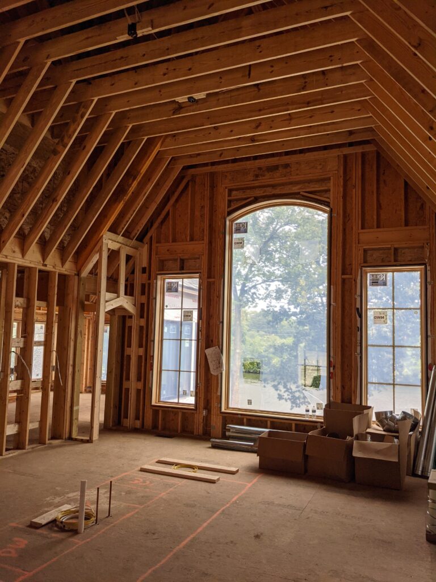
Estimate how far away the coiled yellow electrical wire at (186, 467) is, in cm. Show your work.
Edge pixels: (172, 465), (198, 469)
Real size ~ 32.7 cm
Apparent size = sqrt((198 - 172)**2 + (469 - 465)**2) = 26 px
Focal length ~ 460 px
Depth = focal length * real size / apparent size = 460 * 32.7 / 26 = 578.5 cm
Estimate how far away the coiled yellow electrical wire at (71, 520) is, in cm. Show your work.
Edge pixels: (55, 524), (95, 513)
Real size ~ 35.5 cm
Apparent size = sqrt((95 - 55)**2 + (524 - 513)**2) = 41 px
Depth = focal length * real size / apparent size = 460 * 35.5 / 41 = 398.3 cm
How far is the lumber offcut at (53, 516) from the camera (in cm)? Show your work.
Edge pixels: (30, 527), (74, 505)
Real size ~ 42.2 cm
Apparent size = sqrt((74 - 30)**2 + (527 - 505)**2) = 49 px
Depth = focal length * real size / apparent size = 460 * 42.2 / 49 = 396.2 cm
